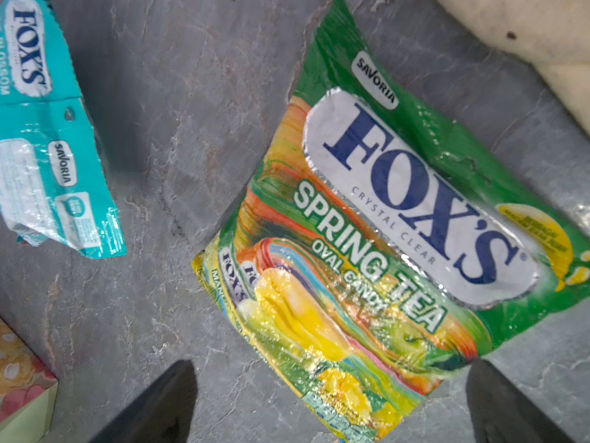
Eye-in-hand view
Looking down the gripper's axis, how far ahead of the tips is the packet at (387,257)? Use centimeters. 3.3 cm.
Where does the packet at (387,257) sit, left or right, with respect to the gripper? Right.
